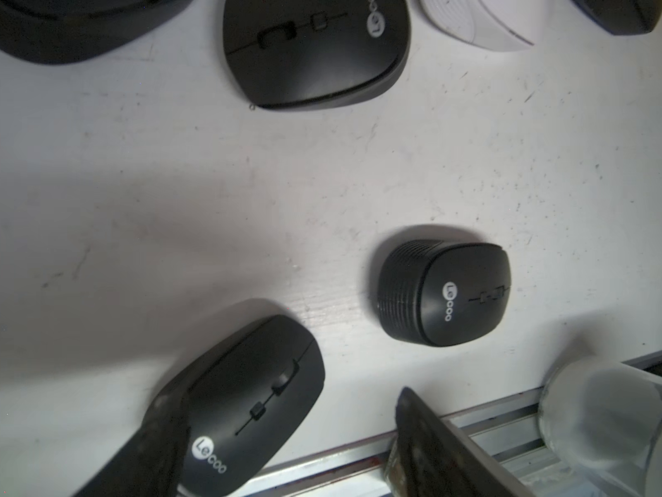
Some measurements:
[request] how far is the hand from the blurred jar at pixel (617, 425) at the finger tips
Use cm. Leave out the unit.
[reply] 26.1
